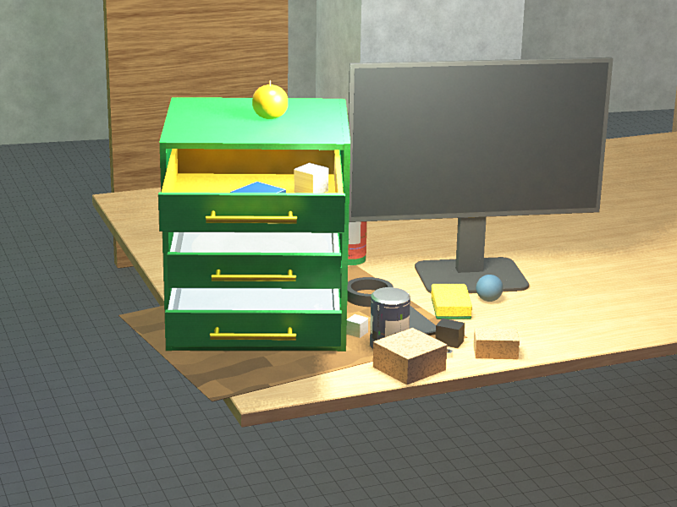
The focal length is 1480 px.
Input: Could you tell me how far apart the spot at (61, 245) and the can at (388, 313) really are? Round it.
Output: Roughly 9 feet
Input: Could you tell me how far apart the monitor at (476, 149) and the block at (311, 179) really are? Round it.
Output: Roughly 2 feet
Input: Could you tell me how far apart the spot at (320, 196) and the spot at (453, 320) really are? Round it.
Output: Roughly 2 feet
